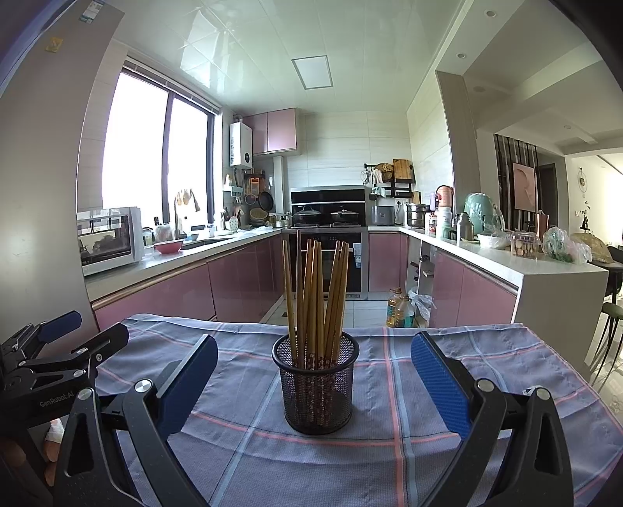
By how much does the camera's distance to the surface at (160, 275) exceed its distance to the surface at (447, 412)?
Answer:
29.4 inches
Judging from the image, how far is the surface at (129, 378) from the surface at (328, 441)?
Answer:
12.5 inches
In this image, which is closer: the surface at (226, 122) or the surface at (175, 319)?
Answer:
the surface at (175, 319)
How much farther away does the surface at (225, 110) sit than the surface at (328, 441)?
Answer:
73.2 inches
